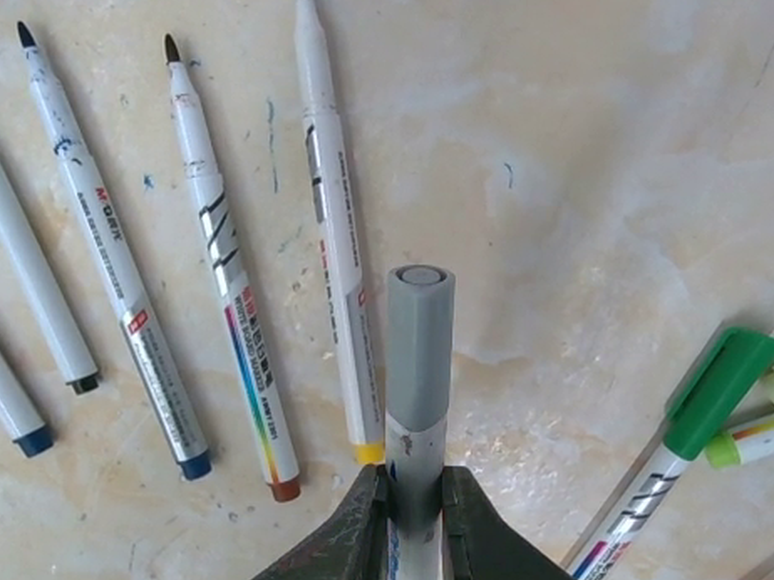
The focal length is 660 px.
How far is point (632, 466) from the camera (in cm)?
20.2
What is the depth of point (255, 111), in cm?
18.0
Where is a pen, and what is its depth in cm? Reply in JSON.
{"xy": [91, 200], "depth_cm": 18.3}
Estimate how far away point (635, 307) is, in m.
0.187
